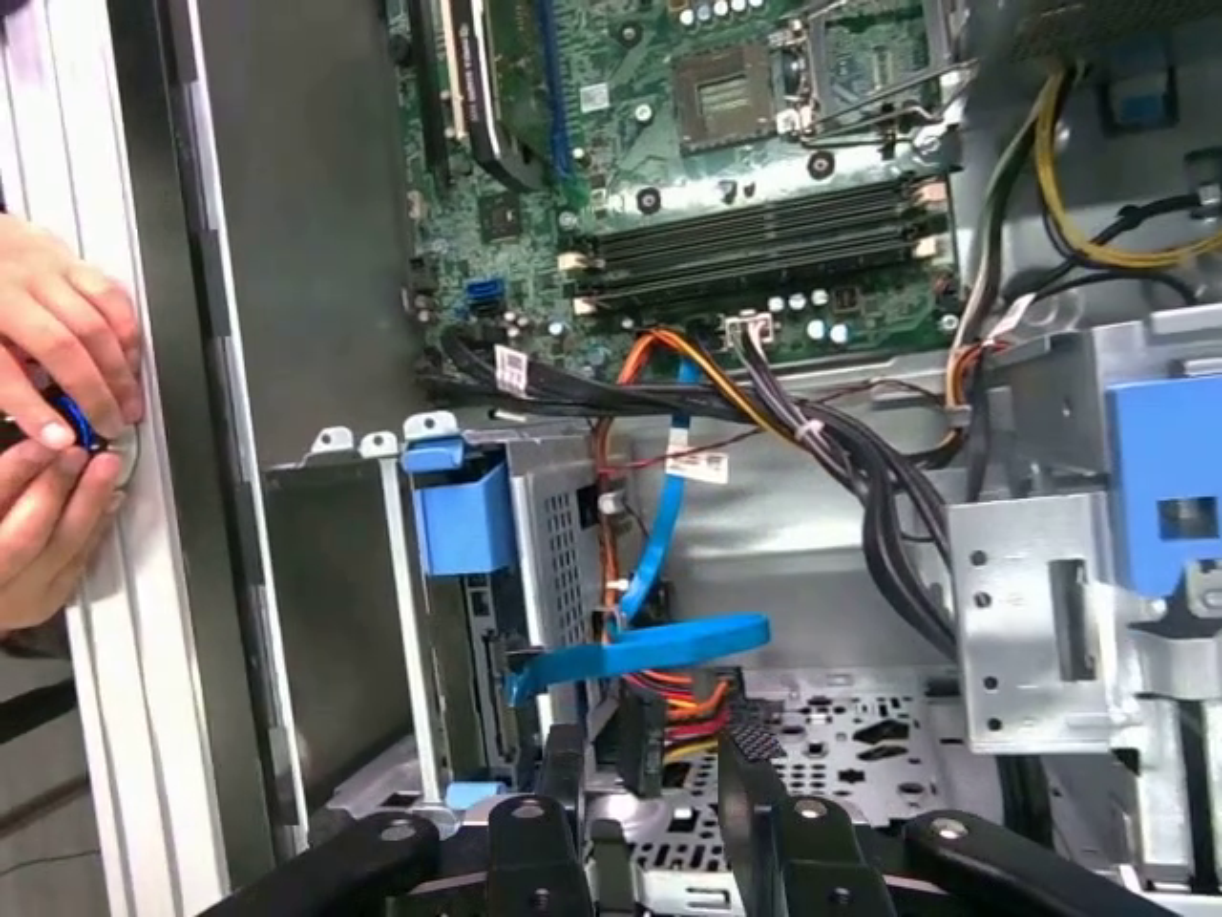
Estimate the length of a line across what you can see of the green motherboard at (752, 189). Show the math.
Physical span ≈ 24.6 cm
Opposite edges: (409, 189), (948, 189)
Span in the image = 948 - 409 = 539 px
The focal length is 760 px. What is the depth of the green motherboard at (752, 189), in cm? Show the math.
Depth = focal length × physical span / span in the image = 760 × 24.6 / 539 = 34.7 cm
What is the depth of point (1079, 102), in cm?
30.0
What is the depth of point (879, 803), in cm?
24.4
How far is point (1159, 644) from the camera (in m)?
0.167
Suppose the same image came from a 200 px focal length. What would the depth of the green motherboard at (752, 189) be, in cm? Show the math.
Depth = focal length × physical span / span in the image = 200 × 24.6 / 539 = 9.1 cm
